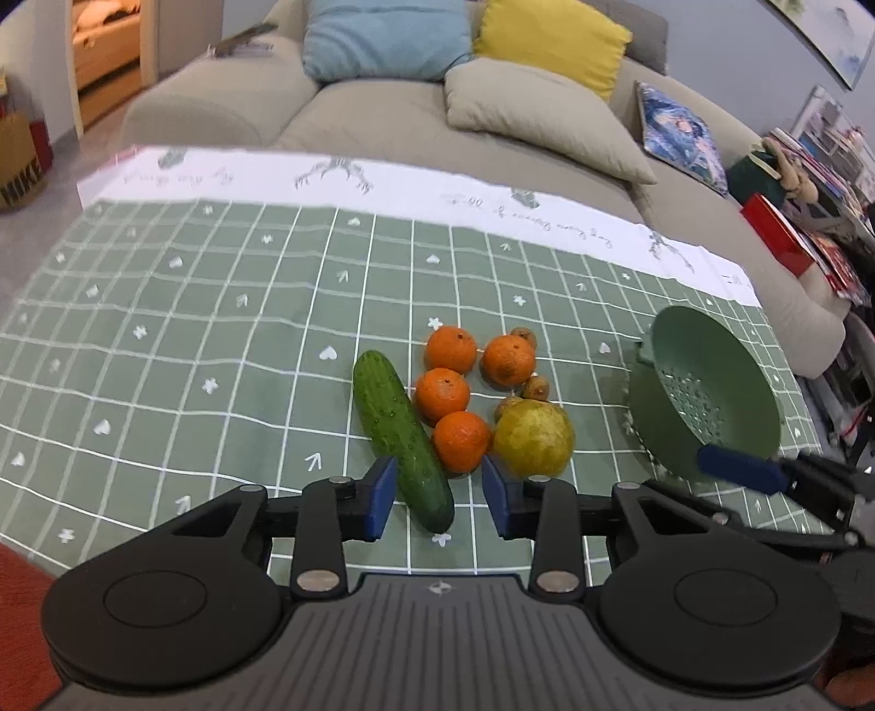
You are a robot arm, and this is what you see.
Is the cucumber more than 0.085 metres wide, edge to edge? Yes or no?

No

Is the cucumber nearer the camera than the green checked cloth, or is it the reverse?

Going with the cucumber.

